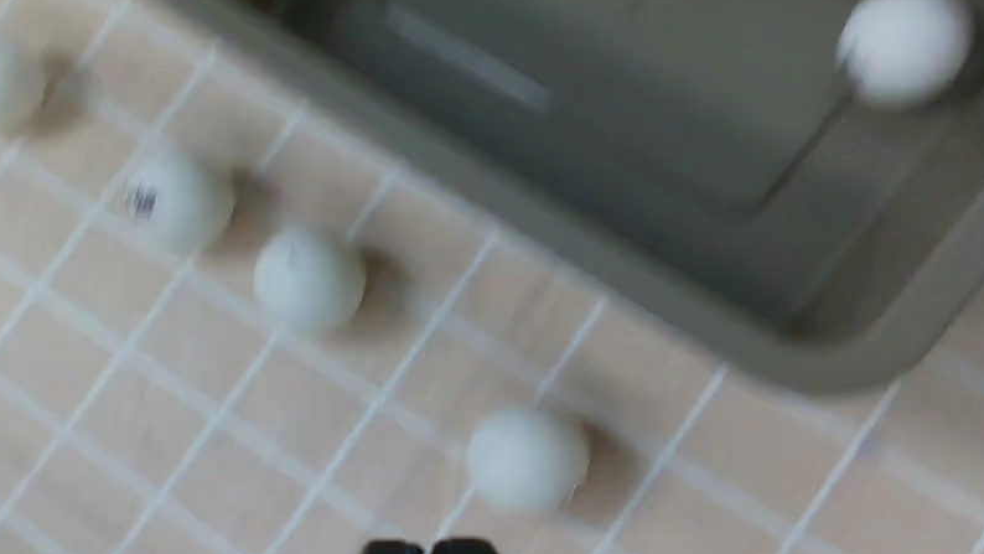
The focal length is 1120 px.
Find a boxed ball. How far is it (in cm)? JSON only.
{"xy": [905, 39], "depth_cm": 36.6}
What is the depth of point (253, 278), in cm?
43.1
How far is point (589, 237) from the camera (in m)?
0.31
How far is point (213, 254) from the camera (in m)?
0.44
